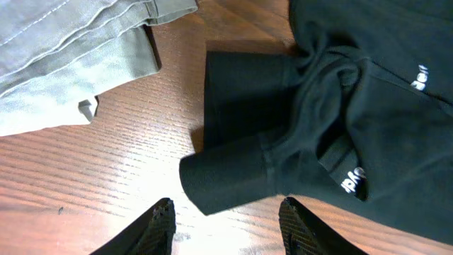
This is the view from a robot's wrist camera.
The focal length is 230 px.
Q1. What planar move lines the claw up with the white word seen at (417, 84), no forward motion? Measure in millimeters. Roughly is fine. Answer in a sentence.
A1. Go 170mm to the right and 18mm up.

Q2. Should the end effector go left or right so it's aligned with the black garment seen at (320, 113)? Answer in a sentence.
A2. It's right for the black garment seen at (320, 113).

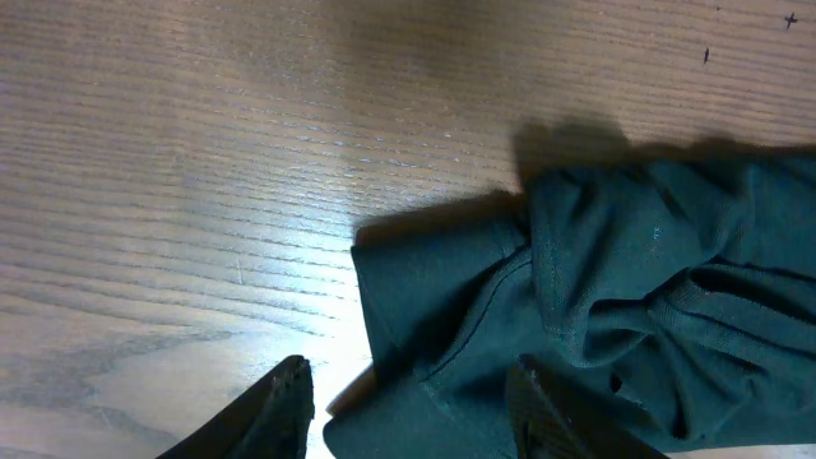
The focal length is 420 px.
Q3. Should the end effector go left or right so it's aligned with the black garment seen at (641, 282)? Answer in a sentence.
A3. It's right for the black garment seen at (641, 282).

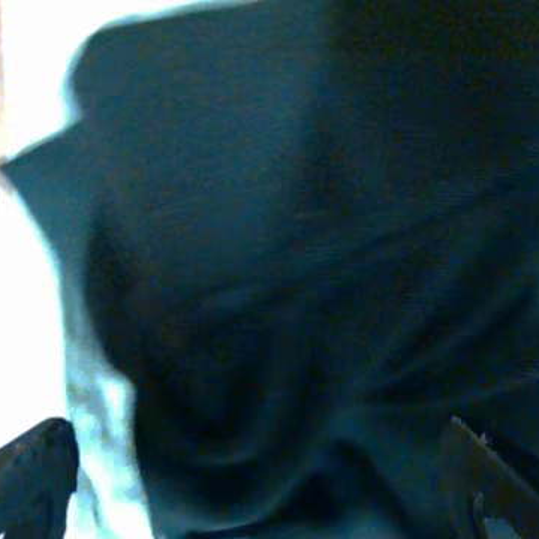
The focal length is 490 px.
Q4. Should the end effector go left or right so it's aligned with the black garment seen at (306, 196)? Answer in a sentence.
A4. It's right for the black garment seen at (306, 196).

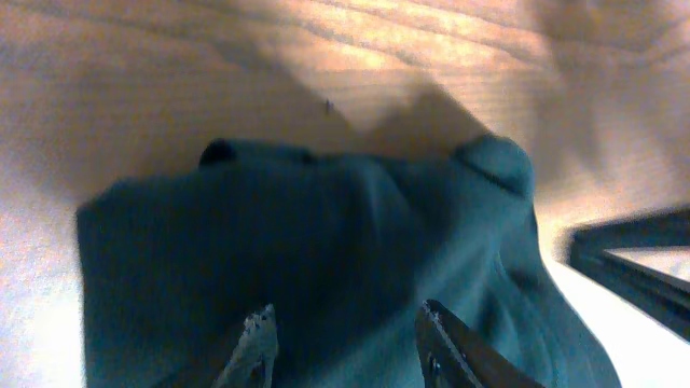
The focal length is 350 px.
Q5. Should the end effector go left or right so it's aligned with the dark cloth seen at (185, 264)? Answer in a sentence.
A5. It's left for the dark cloth seen at (185, 264).

